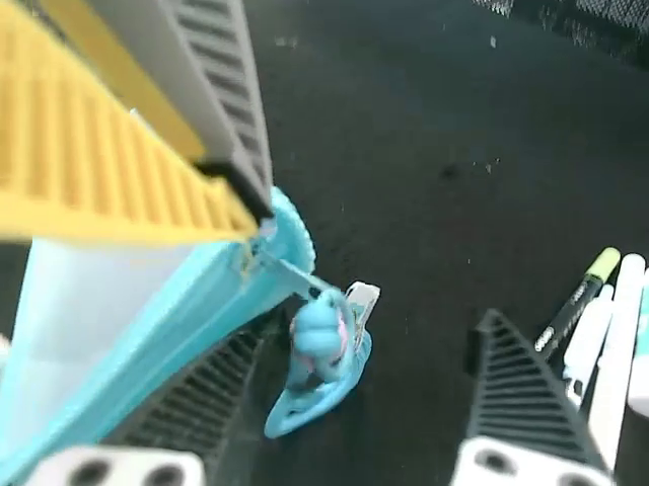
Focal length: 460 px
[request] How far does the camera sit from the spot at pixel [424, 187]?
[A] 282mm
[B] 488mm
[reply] A
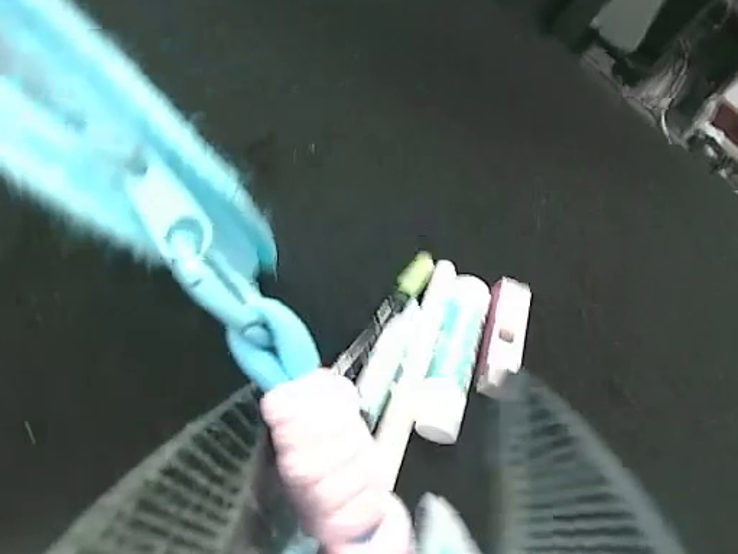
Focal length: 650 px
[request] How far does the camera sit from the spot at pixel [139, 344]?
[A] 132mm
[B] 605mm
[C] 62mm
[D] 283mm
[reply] D
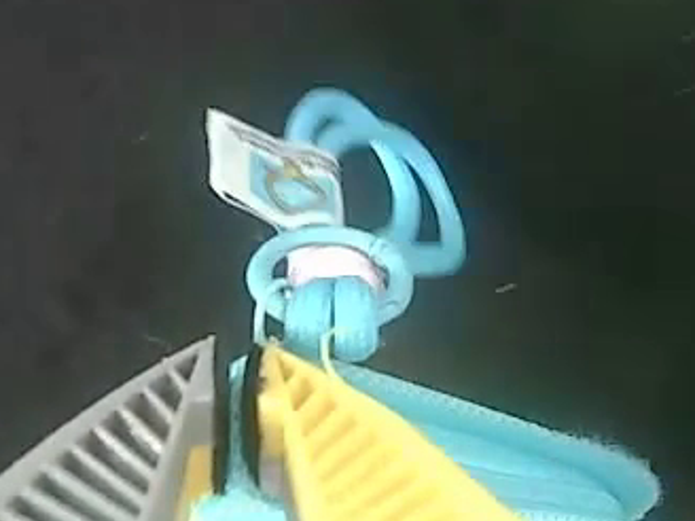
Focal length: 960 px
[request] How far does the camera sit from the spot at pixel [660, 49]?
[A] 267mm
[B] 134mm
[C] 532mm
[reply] A
